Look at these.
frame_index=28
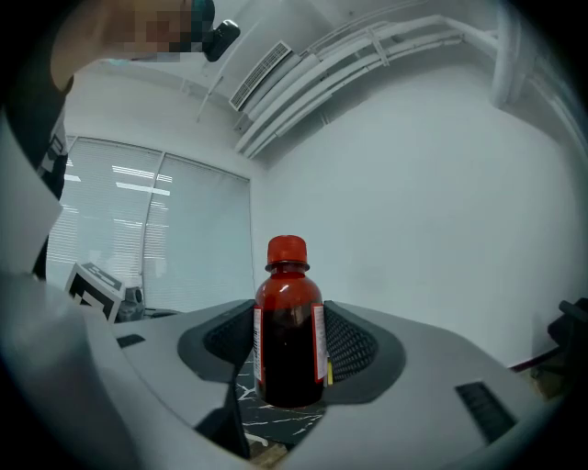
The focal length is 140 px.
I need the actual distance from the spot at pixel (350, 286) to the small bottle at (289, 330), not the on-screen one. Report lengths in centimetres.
108.7 cm
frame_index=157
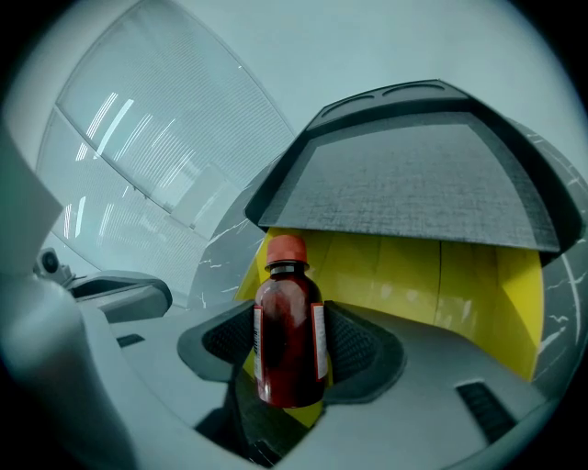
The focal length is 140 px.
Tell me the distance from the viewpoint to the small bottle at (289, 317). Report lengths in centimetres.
7.6 cm
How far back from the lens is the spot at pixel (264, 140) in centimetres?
85.6 cm
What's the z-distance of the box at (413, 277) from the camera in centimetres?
7.9 cm
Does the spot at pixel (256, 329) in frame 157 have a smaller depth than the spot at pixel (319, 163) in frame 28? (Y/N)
Y
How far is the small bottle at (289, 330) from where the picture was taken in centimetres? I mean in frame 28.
8.4 cm
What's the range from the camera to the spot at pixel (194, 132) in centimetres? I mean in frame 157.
61.7 cm
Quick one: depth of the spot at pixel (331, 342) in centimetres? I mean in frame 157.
7.3 cm
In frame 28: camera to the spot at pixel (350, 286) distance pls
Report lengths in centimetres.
100.8 cm
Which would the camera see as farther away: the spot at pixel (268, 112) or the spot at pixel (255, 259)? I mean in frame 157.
the spot at pixel (268, 112)
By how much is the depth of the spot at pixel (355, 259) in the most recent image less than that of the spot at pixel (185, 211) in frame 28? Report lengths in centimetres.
102.0 cm
